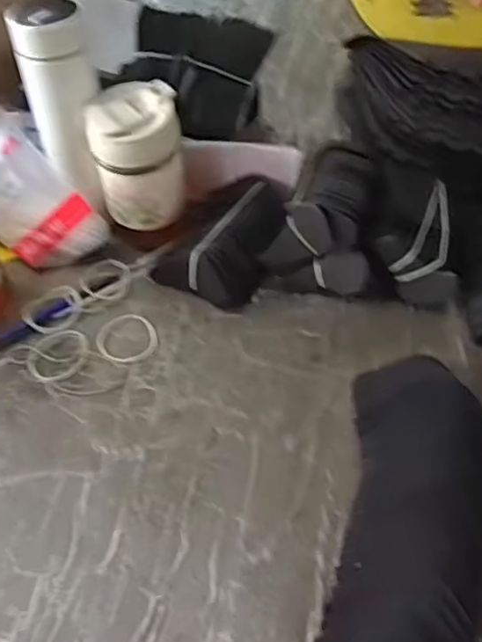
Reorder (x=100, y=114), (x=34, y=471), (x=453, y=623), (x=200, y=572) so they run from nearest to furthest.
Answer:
1. (x=453, y=623)
2. (x=200, y=572)
3. (x=34, y=471)
4. (x=100, y=114)

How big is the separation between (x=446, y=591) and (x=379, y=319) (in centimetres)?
25.3

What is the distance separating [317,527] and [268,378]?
5.35 inches

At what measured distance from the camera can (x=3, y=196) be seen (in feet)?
1.972

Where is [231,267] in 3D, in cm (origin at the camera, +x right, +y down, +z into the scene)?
(-0.9, -5.2, 58.0)

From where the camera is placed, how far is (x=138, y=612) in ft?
1.325

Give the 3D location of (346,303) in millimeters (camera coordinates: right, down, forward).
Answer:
(102, -17, 586)

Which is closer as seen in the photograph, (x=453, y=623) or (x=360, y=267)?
(x=453, y=623)

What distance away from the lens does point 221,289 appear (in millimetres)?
563

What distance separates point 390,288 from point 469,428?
0.165 meters

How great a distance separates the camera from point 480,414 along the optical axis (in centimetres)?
47.0

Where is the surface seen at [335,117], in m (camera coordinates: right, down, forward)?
(0.130, -0.280, 0.827)

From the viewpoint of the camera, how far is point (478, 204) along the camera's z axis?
24.87 inches

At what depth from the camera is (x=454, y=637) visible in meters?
0.376

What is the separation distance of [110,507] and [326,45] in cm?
79.4

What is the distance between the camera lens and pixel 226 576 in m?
0.419

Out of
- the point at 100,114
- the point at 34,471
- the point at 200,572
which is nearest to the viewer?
the point at 200,572

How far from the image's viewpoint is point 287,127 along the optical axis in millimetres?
812

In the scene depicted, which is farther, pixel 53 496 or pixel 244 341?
pixel 244 341

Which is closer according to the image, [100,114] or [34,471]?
[34,471]

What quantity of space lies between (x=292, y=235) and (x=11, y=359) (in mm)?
281

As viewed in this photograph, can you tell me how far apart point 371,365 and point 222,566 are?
0.718 feet

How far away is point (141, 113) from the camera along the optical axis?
21.08 inches
